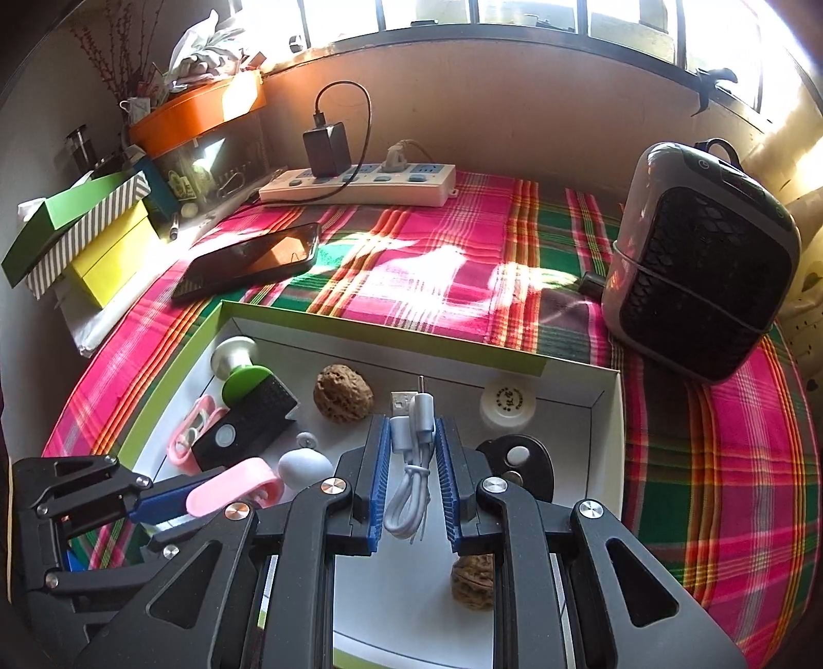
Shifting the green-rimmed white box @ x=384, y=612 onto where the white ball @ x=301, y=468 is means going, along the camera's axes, 3.6 cm to the left, 6.1 cm up and 2.5 cm forward.
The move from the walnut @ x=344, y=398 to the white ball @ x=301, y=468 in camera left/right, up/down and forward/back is 1.6 cm to the left, 2.8 cm down and 2.0 cm back.
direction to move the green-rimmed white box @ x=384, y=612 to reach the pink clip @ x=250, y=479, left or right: left
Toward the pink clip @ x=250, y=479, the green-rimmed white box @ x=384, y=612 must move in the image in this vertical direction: up.
